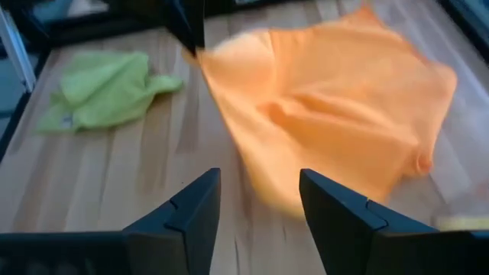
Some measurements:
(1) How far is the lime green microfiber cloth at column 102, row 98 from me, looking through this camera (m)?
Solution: Approximately 0.381 meters.
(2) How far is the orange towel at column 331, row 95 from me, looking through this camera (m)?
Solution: Approximately 0.327 meters.
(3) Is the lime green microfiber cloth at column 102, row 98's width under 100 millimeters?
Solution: No.
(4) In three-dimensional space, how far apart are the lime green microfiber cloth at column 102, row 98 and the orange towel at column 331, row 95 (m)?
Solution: Approximately 0.339 meters.
